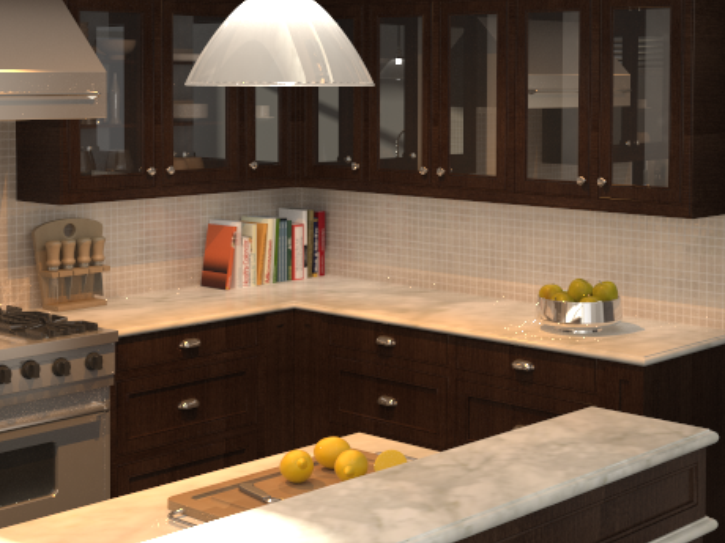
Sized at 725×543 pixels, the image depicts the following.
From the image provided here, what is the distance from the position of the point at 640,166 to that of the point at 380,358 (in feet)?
4.21

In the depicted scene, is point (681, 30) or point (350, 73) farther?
point (681, 30)

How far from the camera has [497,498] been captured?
2454 mm

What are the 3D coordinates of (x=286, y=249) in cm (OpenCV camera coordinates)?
(-34, -10, 625)

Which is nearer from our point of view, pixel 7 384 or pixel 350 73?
pixel 350 73

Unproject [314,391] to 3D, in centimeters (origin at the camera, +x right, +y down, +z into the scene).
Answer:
(-19, 48, 570)

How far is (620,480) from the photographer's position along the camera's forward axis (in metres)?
2.68

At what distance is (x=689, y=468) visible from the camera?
2.87 metres

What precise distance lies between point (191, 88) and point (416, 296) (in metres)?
1.26

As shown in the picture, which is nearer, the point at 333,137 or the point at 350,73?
the point at 350,73

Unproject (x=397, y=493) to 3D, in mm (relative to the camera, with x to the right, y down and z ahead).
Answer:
(64, 387, 2490)

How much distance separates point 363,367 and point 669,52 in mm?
1730

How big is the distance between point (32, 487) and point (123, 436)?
39 cm

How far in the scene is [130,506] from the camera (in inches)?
120

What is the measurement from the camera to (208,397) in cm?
549

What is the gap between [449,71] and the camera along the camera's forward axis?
544 cm

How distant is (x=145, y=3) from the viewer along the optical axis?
543 cm

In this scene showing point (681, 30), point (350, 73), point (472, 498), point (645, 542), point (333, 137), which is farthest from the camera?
point (333, 137)

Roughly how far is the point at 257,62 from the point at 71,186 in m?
3.23

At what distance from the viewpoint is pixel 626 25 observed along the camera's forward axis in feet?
15.9

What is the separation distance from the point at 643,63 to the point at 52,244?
7.74 ft

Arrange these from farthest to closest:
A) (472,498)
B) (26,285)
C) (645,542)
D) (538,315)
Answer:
1. (26,285)
2. (538,315)
3. (645,542)
4. (472,498)

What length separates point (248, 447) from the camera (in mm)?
5651
